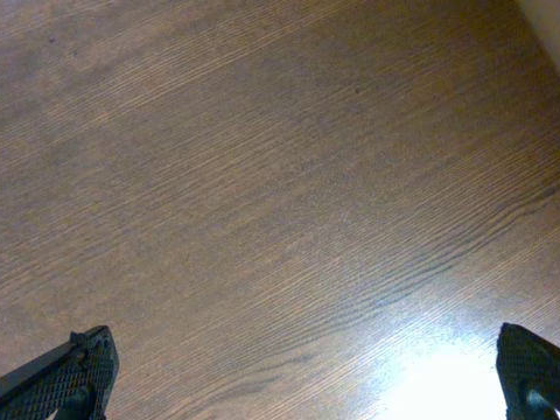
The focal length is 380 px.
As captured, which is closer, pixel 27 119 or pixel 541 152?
pixel 27 119

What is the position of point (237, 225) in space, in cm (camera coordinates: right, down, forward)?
(-3.8, 1.4, 34.6)

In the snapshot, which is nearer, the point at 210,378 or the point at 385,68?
the point at 210,378

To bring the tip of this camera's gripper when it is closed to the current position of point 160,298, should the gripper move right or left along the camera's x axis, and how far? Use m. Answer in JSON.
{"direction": "left", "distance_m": 0.108}

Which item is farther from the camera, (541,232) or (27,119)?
(541,232)

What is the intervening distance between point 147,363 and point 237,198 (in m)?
0.160

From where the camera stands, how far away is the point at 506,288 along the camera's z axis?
1.178 ft

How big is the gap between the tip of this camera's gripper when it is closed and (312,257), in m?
0.254

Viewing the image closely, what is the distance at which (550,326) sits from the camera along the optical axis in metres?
0.358

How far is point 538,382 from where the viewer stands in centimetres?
7.1

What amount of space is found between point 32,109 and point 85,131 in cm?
5.0

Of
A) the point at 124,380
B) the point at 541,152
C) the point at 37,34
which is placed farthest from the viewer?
the point at 541,152

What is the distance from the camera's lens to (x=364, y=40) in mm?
378

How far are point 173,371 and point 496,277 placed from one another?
31.3cm

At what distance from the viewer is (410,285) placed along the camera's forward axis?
1.155 feet

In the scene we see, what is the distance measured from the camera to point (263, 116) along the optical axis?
36.0 cm

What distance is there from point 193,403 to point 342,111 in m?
0.297

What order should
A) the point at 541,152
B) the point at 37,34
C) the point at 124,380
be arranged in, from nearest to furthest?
the point at 124,380 → the point at 37,34 → the point at 541,152

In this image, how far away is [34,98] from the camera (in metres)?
0.345

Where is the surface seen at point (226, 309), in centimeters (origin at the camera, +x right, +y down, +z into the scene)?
(-4.6, 8.8, 33.7)

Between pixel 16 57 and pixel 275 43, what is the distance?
0.771 ft

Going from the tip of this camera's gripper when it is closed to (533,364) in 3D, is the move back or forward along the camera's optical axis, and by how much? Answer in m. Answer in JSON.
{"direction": "back", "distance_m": 0.022}

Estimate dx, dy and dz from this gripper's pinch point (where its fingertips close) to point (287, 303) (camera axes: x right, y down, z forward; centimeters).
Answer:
(0.3, 5.0, 24.6)

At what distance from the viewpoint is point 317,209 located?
1.159ft

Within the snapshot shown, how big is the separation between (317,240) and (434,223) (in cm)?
11.7

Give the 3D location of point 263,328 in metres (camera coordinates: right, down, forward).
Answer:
(-0.015, 0.105, 0.337)

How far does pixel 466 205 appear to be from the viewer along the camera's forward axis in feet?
1.200
